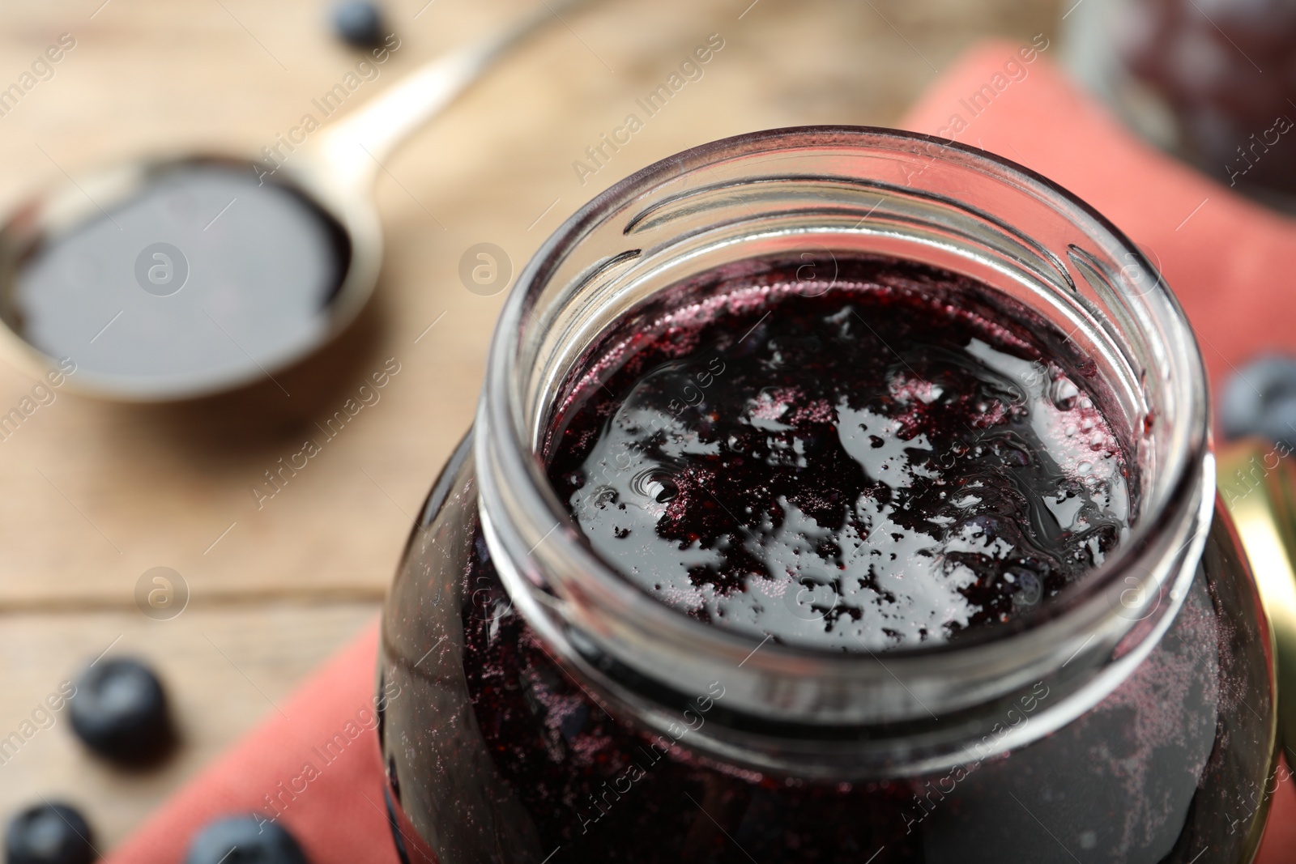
Any idea how far point (1037, 255) is from the jar rim seen at (600, 582)?
Approx. 59 mm
Any idea how far point (1050, 578) is from point (483, 582)?
Approx. 49 mm
What's the camera's distance to the jar rim?
Approx. 155 mm
does the camera sit more than 80 mm from point (1050, 578)
Answer yes or no.
Yes
What's the z-distance of point (483, 582) from the camera?
Approx. 178 mm
distance from camera to point (1037, 255)?
Approx. 188 mm
